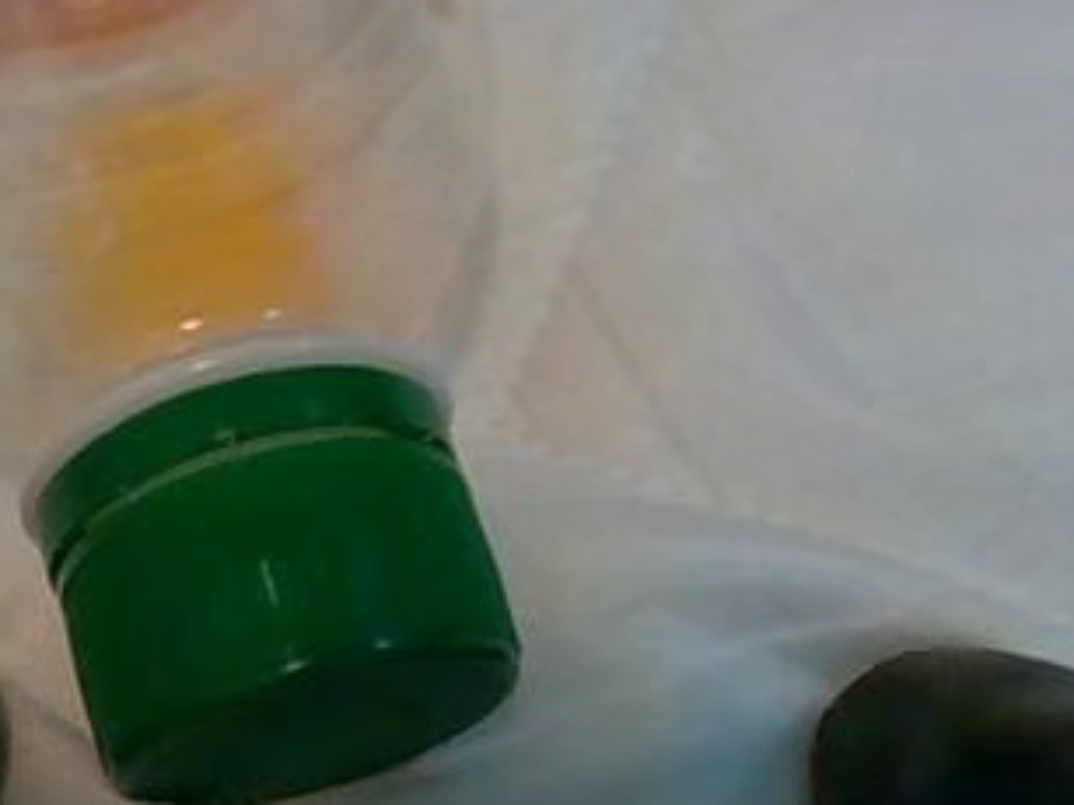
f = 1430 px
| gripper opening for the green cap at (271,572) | 3 cm. |
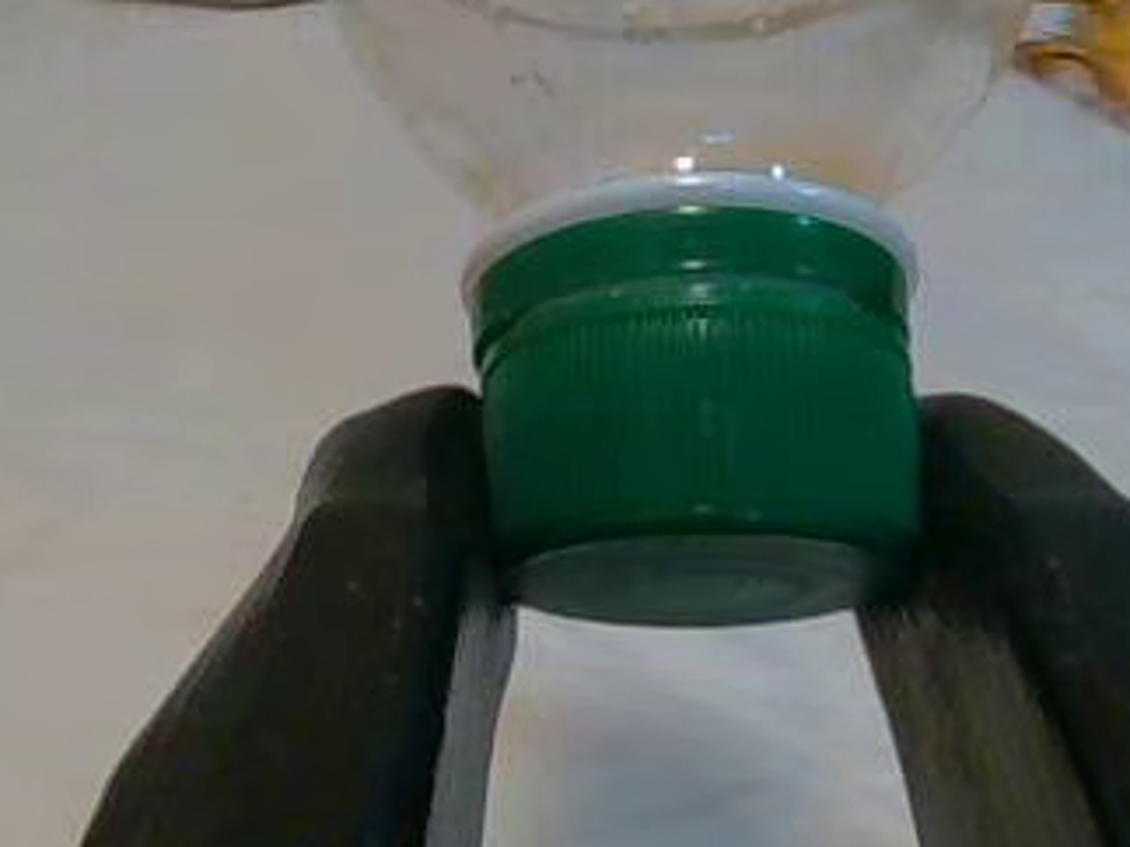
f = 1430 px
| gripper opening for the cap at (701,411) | 3 cm. |
